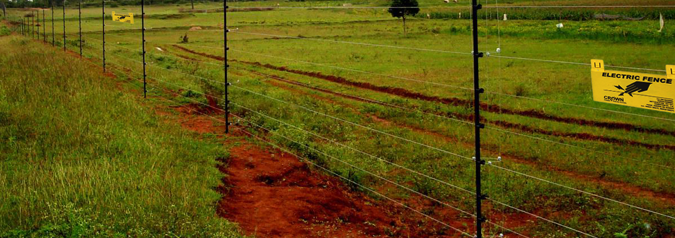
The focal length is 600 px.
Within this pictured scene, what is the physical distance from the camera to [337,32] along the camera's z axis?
1438 inches

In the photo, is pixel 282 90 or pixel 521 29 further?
pixel 521 29

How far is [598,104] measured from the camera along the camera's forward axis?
13.0 meters

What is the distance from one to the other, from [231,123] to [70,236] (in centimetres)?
495

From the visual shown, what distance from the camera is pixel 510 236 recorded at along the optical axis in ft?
21.8

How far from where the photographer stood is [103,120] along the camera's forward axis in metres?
9.44

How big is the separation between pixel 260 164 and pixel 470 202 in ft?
9.46

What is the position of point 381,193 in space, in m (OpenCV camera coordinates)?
(0.58, 0.98, 7.88)

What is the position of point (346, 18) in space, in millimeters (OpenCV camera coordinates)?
(710, -8125, 48755)

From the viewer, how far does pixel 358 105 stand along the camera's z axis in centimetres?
1389

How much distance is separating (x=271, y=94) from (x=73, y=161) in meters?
7.40

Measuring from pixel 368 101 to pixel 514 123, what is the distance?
152 inches

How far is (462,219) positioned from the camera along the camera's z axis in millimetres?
7101

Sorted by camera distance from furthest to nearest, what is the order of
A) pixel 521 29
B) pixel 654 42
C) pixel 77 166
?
1. pixel 521 29
2. pixel 654 42
3. pixel 77 166

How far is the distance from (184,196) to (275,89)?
959 centimetres

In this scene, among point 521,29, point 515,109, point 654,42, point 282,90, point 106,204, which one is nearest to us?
point 106,204

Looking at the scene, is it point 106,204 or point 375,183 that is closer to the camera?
point 106,204

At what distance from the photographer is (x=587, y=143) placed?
10171 millimetres

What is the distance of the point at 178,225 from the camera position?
5638 mm

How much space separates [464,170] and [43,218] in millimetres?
5617

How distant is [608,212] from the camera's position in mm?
7004

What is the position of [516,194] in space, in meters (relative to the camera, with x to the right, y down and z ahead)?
(2.28, 0.96, 7.69)

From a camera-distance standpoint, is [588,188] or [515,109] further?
[515,109]
